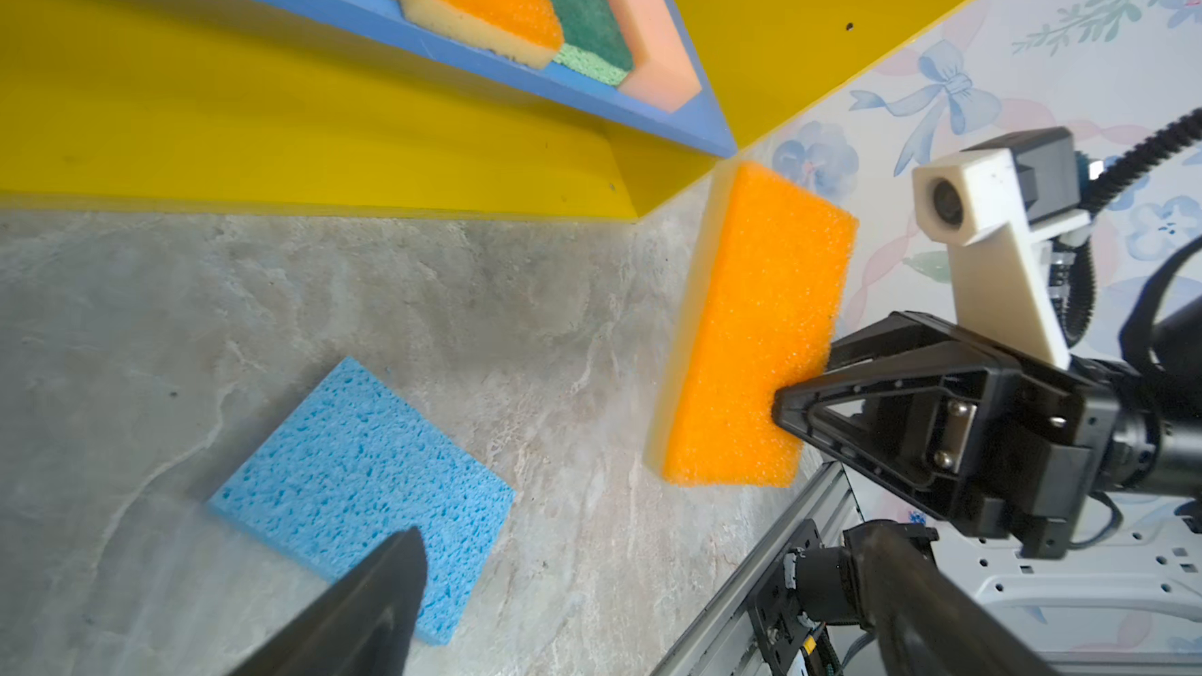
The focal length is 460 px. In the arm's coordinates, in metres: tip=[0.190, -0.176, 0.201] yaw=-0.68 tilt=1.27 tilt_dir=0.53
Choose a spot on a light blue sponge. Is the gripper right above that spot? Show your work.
Light blue sponge: pixel (361, 480)
Going straight down, the gripper lands at: (301, 615)
Error right in the image ~ 0.003 m
Error up in the image ~ 0.051 m
Image right, in the arm's axes = (cos(yaw), sin(yaw)) = (cos(-0.68), sin(-0.68)) = (0.778, -0.629)
Image up, in the arm's axes = (-sin(yaw), cos(yaw)) = (0.629, 0.778)
Move = error right * image right + error up * image up = 0.003 * (0.778, -0.629) + 0.051 * (0.629, 0.778) = (0.034, 0.038) m
New position = tip + move = (0.190, -0.176) + (0.034, 0.038) = (0.224, -0.138) m
Length of the move = sqrt(0.034**2 + 0.038**2) = 0.051 m
Lined up (within 0.02 m)? 0.051 >= 0.02, so no
